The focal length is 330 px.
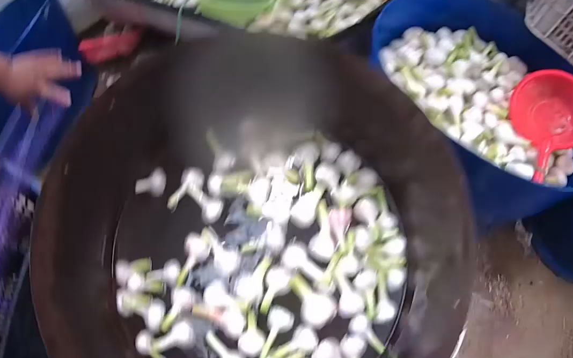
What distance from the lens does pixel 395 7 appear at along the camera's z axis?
65.2 centimetres

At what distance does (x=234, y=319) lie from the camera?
0.52 meters

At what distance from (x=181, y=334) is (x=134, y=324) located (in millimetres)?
105

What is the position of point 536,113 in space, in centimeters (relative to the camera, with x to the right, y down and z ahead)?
(63.9, -20.3, 67.8)

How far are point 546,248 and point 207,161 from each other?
113.2 cm

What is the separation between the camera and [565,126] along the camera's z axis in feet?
2.03

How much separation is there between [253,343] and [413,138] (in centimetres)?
42.1

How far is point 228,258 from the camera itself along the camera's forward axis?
0.56 meters

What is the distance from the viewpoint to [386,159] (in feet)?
1.91

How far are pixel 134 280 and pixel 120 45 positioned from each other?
3.209 feet

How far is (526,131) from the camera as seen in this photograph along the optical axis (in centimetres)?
65.3

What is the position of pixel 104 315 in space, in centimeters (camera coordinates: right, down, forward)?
(-34.9, 22.4, 50.2)

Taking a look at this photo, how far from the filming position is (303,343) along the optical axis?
511 mm

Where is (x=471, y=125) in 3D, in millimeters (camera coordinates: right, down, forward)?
(421, -138, 680)

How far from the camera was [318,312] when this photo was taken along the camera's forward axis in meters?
0.53

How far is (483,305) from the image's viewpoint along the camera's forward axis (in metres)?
0.81
